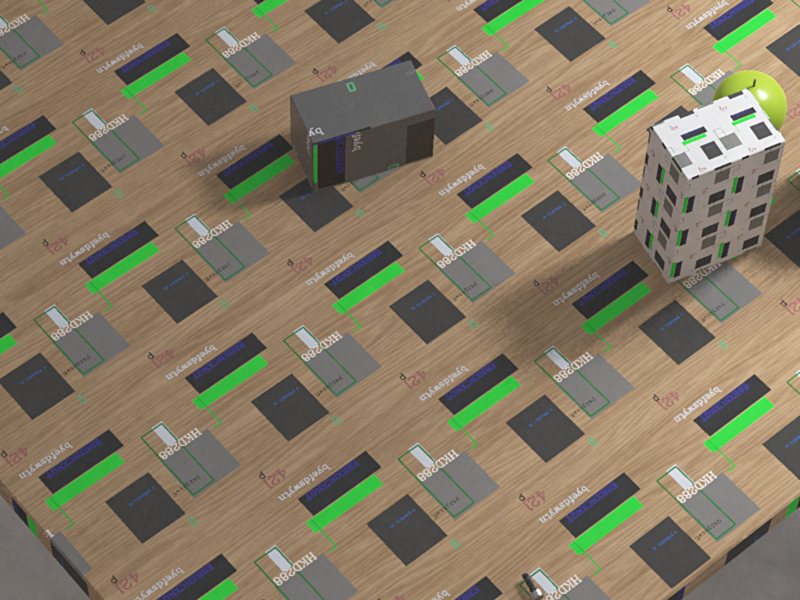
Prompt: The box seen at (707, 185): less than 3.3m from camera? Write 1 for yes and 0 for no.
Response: 1

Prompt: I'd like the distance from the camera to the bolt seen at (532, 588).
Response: Approximately 2.2m

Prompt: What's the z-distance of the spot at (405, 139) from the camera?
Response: Approximately 2.4m

